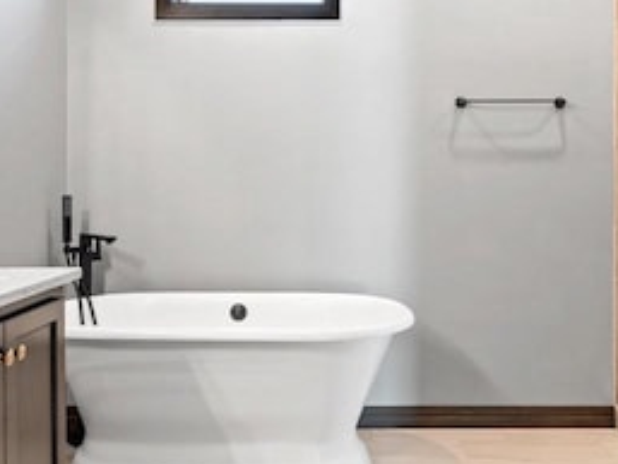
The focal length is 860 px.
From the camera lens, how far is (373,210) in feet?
12.4

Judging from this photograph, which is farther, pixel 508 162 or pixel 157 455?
pixel 508 162

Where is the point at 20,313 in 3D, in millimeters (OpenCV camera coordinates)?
(-631, 177, 1971)

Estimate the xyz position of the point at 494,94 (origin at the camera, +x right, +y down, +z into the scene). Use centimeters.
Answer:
(82, -61, 371)

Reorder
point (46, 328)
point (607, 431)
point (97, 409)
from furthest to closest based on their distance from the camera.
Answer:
point (607, 431) > point (97, 409) > point (46, 328)

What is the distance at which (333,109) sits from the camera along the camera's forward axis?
3.77 metres

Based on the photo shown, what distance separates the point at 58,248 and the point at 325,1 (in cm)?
156

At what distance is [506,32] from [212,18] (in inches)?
51.0

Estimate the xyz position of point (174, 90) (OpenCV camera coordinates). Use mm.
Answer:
(-586, -630, 3827)

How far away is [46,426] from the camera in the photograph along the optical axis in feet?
6.97

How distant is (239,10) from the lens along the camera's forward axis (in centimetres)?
378

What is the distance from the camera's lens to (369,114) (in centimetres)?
376

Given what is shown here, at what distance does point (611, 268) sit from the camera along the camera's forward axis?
12.2 feet

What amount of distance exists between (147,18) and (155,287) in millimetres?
1189

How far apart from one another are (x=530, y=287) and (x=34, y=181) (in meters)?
2.12

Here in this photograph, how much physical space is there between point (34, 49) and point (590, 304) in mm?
2558

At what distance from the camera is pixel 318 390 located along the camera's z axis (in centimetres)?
295

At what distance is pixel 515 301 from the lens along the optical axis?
12.3ft

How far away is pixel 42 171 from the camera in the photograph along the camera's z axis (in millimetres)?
3563

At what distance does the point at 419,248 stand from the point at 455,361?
20.5 inches

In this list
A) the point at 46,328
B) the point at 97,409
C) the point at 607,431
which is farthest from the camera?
the point at 607,431

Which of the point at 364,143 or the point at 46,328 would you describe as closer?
the point at 46,328

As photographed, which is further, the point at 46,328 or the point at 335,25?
the point at 335,25
